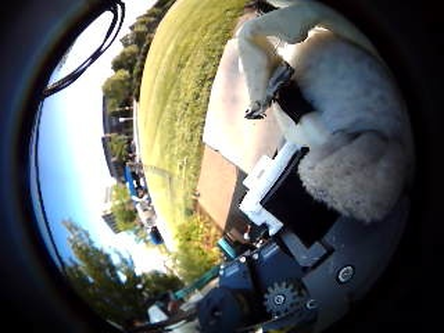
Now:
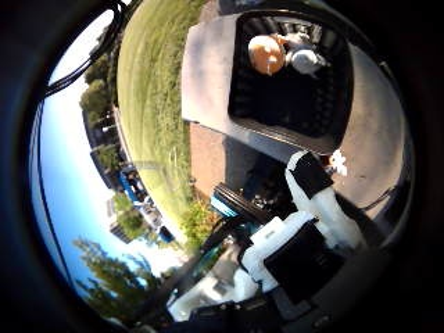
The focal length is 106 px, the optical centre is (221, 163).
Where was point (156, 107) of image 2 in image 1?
[174, 114]
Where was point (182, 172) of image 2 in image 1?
[187, 184]
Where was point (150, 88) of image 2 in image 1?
[173, 93]
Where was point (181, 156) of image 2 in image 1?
[190, 168]
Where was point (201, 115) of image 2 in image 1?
[226, 145]
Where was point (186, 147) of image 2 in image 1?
[197, 161]
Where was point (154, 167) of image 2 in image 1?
[161, 172]
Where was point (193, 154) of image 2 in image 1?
[203, 170]
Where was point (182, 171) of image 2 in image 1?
[188, 183]
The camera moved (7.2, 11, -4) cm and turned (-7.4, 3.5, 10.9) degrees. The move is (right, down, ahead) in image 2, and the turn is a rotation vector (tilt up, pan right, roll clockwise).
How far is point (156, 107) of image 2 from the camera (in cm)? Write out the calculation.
In image 1: (174, 114)
Lens distortion: too large to triangulate
Depth by eye ≈ 186.9 cm
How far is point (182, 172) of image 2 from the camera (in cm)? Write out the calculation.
In image 1: (187, 184)
Lens distortion: small
Corrected for the turn = (187, 184) rotated by (7.4, -3.5, -10.9) degrees = (184, 177)
Parallax in y = 177 − 172 = 5 px, too small to triangulate
Depth by eye ≈ 225.1 cm
